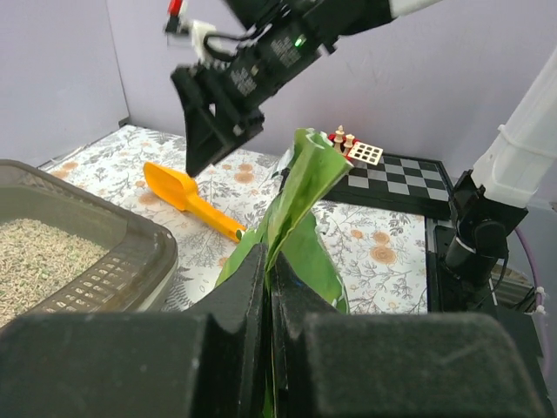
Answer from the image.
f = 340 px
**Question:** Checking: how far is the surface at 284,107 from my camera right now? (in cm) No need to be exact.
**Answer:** approx. 74 cm

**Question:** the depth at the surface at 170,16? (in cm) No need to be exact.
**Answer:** approx. 37 cm

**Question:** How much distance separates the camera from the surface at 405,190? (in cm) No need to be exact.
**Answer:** approx. 61 cm

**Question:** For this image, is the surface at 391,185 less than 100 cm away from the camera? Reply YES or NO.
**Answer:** YES

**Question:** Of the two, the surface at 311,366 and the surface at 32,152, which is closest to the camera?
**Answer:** the surface at 311,366

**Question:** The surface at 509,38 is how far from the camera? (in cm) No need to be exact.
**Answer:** approx. 56 cm

